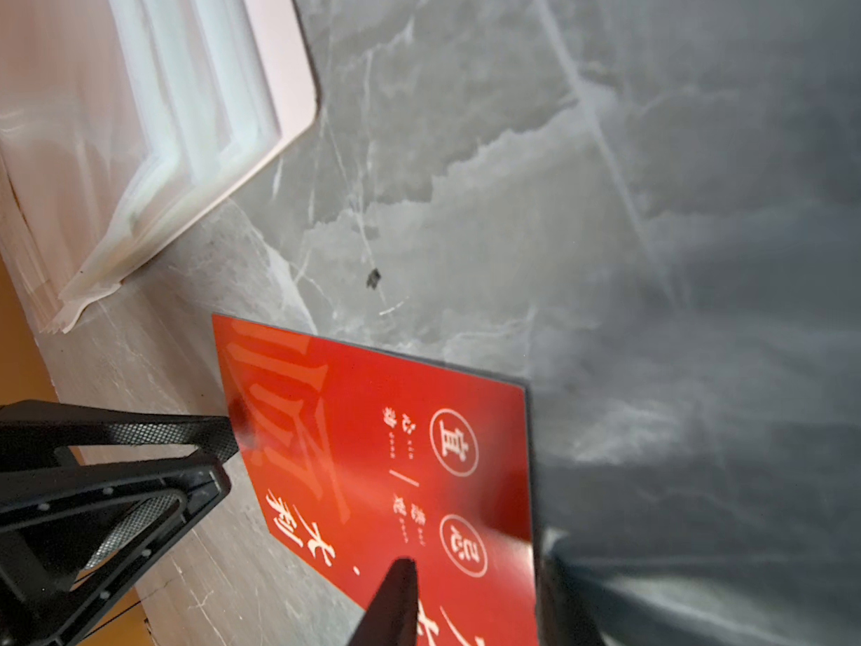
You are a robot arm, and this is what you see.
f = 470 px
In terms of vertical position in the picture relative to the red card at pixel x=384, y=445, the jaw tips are further down.
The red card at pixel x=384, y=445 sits 4.2 centimeters from the gripper's fingertips.
